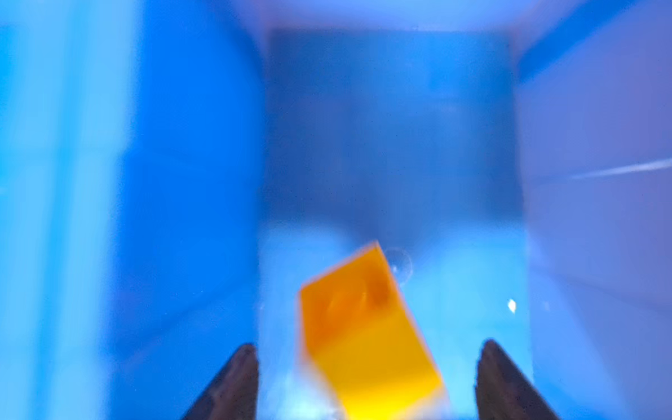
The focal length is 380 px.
excess range of pixel (349, 246) relative to pixel (629, 83): 78 mm
depth of pixel (454, 154): 180 mm
distance pixel (621, 108) to pixel (454, 154): 79 mm
viewer distance to pixel (621, 108): 107 mm
pixel (54, 356) range from camera: 76 mm
